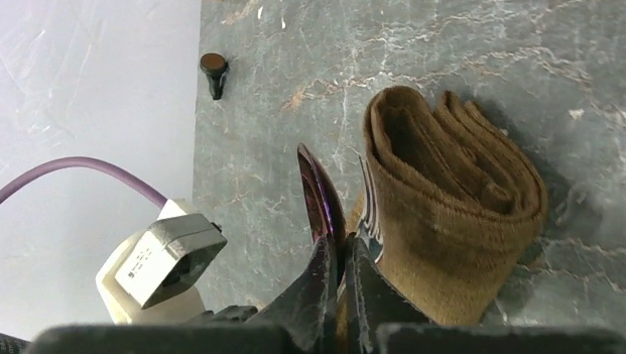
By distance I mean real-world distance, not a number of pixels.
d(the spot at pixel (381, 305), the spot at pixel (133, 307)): 17 cm
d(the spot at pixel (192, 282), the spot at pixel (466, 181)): 17 cm
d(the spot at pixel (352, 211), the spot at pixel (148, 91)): 44 cm
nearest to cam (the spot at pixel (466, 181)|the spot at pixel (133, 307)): the spot at pixel (466, 181)
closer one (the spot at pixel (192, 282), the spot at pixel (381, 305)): the spot at pixel (381, 305)
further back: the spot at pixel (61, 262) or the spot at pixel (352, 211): the spot at pixel (61, 262)
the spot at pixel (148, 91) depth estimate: 58 cm
